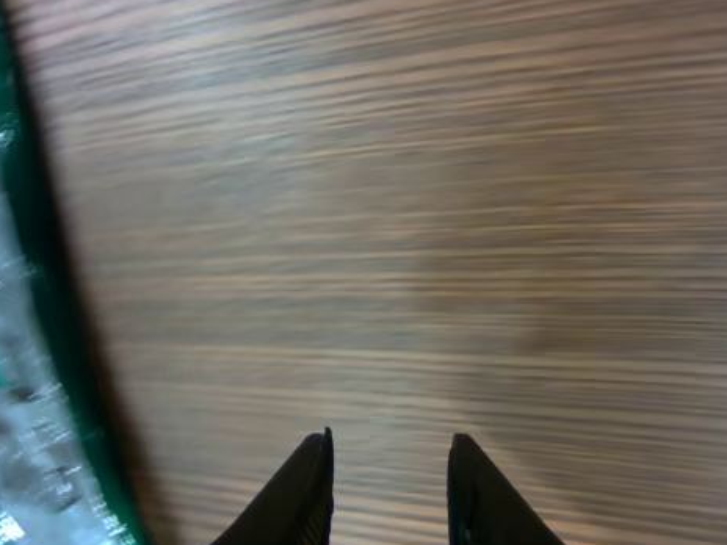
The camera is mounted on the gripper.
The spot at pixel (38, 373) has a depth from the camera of 5.8 in.
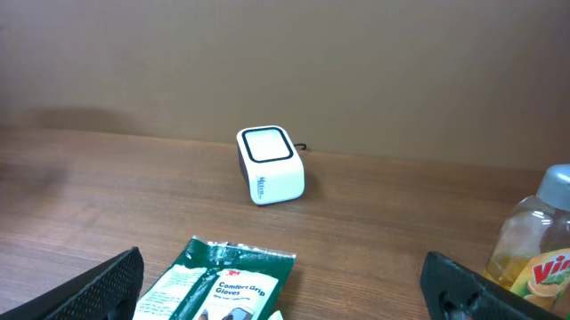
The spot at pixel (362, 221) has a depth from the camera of 16.4 in.
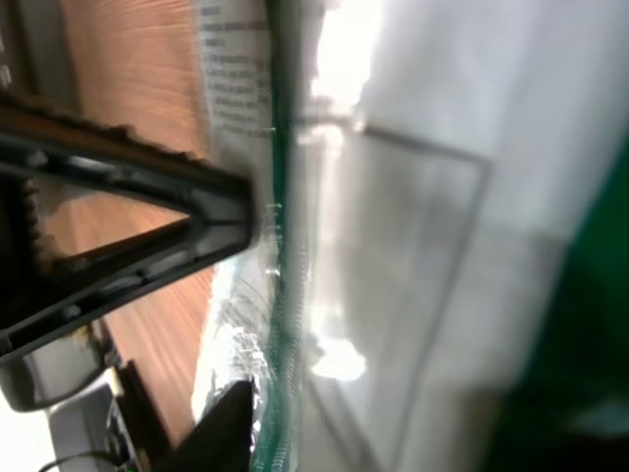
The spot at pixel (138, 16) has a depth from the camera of 7.5 in.
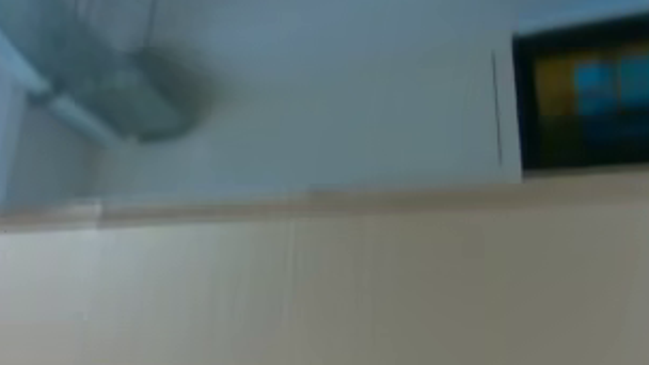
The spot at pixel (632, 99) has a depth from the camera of 86.2 in.
